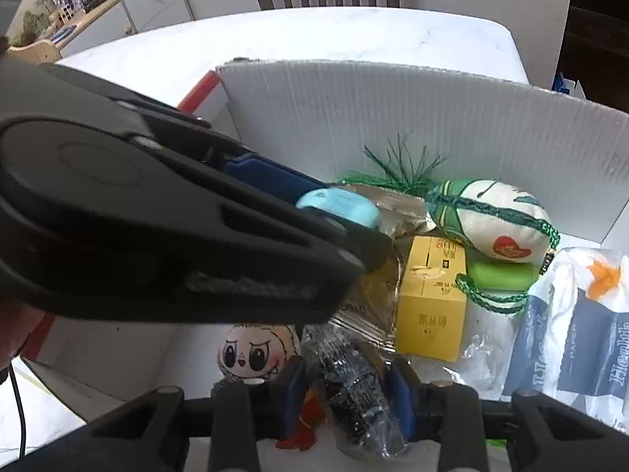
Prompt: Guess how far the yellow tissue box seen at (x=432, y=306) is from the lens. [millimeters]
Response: It's 170 mm away.

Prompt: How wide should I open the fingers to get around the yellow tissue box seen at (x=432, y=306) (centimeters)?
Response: Just about 3.0 cm.

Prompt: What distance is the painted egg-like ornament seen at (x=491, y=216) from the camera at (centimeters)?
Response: It's about 19.0 cm away.

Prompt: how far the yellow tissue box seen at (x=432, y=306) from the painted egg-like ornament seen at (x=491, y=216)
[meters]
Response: They're about 0.060 m apart.

